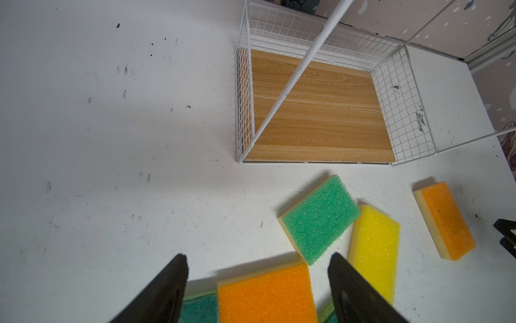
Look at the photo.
- Nudging the yellow foam sponge @ x=375, y=234 sideways with fingers on its left side in the camera's view: away from the gripper or toward the gripper?
- away from the gripper
- Trimming one side off the image so that the rectangular orange foam sponge @ x=452, y=237 stays in, which side goes, the left or right?
- left
- Counting sideways only, which of the rectangular orange foam sponge @ x=452, y=237 or the light green foam sponge @ x=314, y=223 sits farther from the right side of the frame?
- the light green foam sponge
